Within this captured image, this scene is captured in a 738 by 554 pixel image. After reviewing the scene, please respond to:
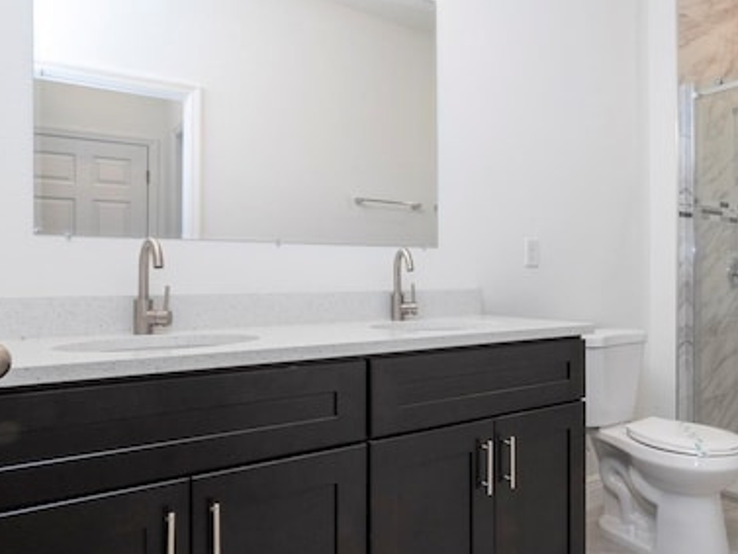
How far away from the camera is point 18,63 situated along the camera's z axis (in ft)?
4.96

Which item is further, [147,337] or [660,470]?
[660,470]

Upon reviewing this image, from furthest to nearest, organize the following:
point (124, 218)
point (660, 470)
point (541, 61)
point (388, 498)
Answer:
1. point (541, 61)
2. point (660, 470)
3. point (124, 218)
4. point (388, 498)

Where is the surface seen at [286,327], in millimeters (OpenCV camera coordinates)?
(-222, 141, 1711)

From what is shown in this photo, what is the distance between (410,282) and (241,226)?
1.90ft

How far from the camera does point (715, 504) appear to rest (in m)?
1.93

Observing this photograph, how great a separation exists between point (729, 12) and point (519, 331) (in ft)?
7.91

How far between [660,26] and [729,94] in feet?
1.45

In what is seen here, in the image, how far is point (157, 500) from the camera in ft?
3.67

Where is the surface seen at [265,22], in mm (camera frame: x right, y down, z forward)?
(-298, -750, 1814)

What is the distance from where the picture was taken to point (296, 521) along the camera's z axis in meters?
1.24

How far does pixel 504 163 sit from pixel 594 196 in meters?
0.54

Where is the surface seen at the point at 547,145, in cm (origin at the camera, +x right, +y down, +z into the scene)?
(72, -53, 236)

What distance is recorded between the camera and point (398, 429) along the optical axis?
1.37m

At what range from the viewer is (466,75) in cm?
215

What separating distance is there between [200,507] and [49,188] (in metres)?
0.89

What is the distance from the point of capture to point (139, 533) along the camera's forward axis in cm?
110

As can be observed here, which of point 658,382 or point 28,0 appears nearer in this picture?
point 28,0

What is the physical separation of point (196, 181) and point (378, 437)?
868 mm

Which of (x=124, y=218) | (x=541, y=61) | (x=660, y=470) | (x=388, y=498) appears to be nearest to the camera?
(x=388, y=498)

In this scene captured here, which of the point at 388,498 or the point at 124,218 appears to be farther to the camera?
the point at 124,218

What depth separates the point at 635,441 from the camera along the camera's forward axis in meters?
2.02

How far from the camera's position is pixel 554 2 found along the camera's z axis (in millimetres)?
2396
